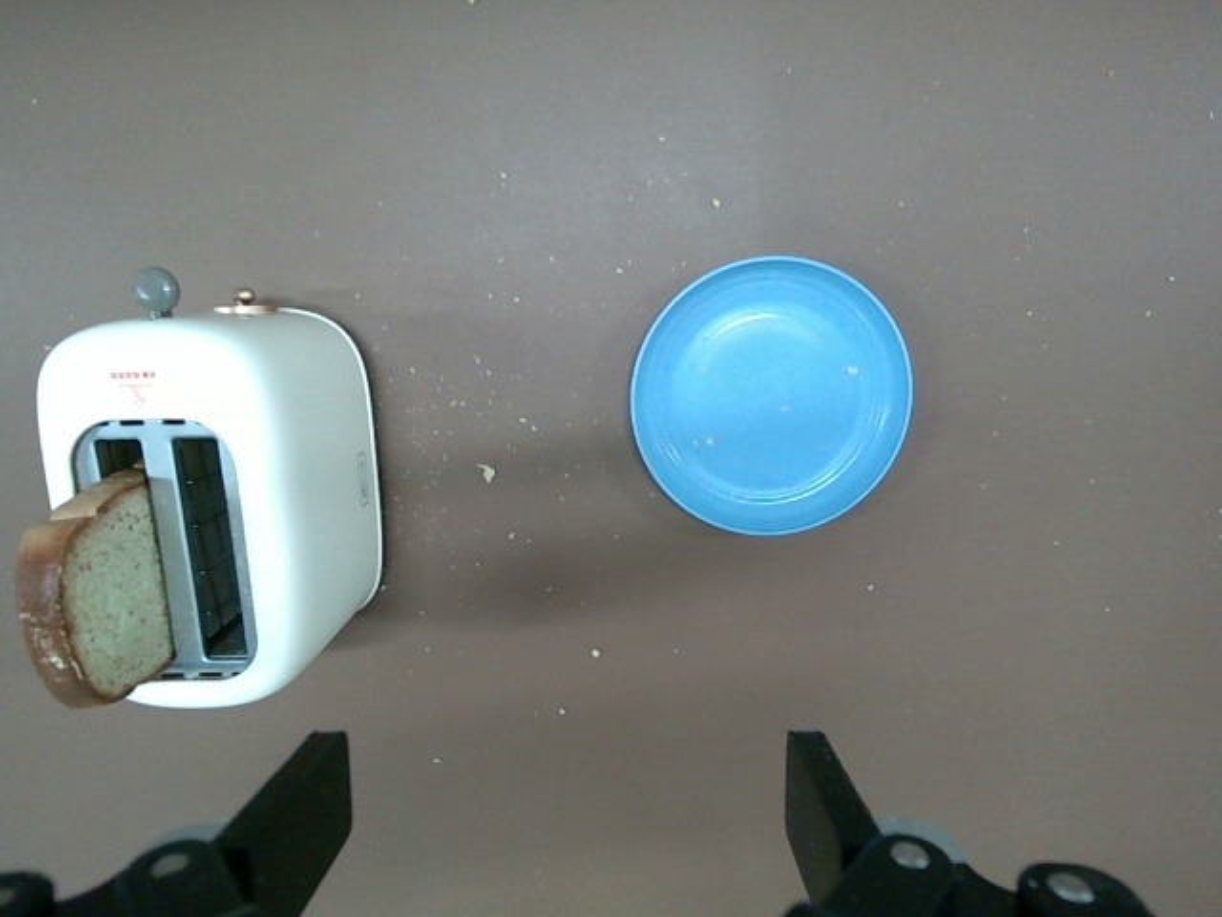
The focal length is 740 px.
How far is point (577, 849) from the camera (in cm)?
63.1
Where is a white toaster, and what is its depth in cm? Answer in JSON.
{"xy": [289, 478], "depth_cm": 40.6}
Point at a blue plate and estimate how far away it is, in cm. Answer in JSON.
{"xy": [772, 394], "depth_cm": 53.9}
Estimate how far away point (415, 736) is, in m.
0.61
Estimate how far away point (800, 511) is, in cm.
54.9
